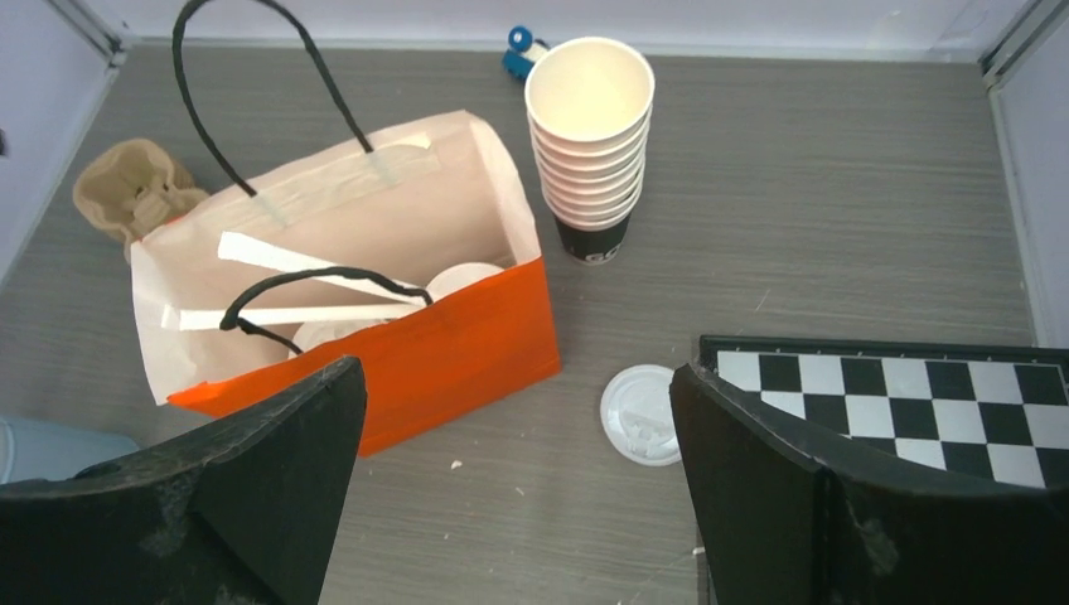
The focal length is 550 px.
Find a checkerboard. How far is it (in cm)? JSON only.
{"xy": [959, 409], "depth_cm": 46.2}
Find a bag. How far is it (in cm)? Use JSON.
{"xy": [402, 204], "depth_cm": 38.8}
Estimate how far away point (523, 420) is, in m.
0.520
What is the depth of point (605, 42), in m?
0.382
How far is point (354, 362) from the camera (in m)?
0.144
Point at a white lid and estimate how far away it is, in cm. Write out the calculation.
Location: (635, 403)
Endpoints: (634, 366), (643, 464)
Size in pixels = √((643 − 634)² + (464 − 366)²) = 98 px
Physical size ≈ 8.9 cm
Distance = focal length × physical size ÷ size in pixels = 550 × 8.9 ÷ 98 = 49.9 cm
